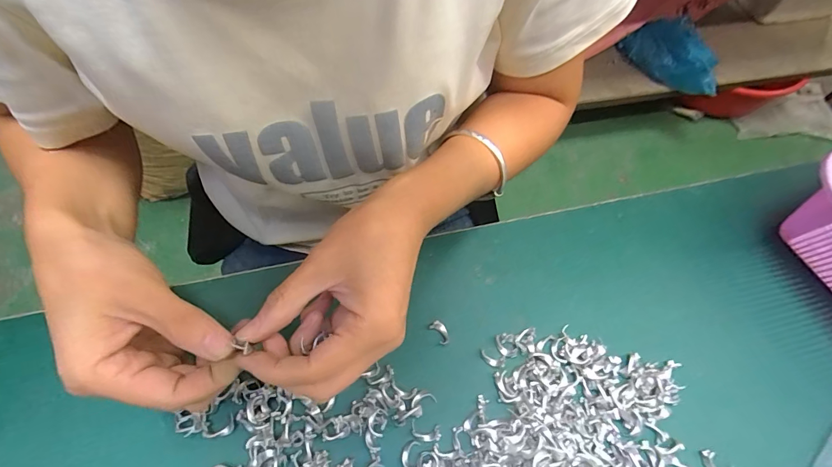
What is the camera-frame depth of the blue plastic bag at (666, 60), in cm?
108.6
